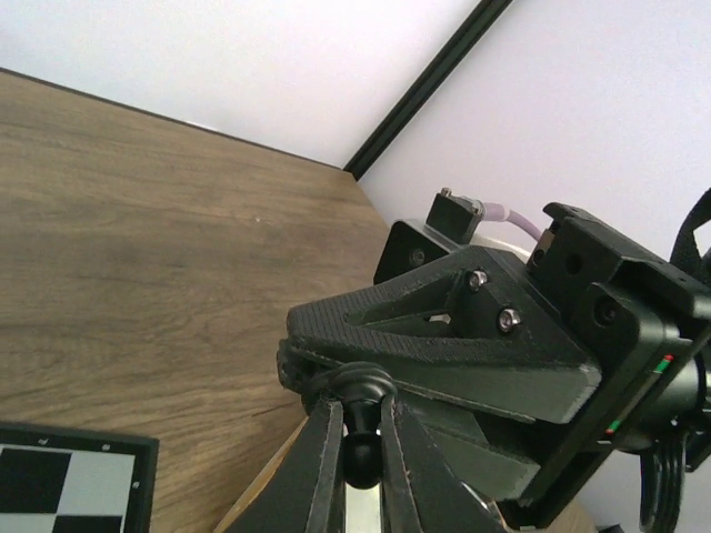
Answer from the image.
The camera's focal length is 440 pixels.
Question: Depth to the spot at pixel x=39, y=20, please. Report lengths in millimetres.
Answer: 438 millimetres

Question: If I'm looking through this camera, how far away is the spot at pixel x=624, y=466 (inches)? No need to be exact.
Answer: 24 inches

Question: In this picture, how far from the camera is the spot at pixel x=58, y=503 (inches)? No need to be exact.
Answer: 9 inches

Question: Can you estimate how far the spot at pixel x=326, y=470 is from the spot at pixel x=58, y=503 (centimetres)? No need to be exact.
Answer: 23 centimetres

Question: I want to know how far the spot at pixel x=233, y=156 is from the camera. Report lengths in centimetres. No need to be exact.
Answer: 60 centimetres

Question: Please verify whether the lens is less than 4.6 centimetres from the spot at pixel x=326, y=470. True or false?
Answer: false

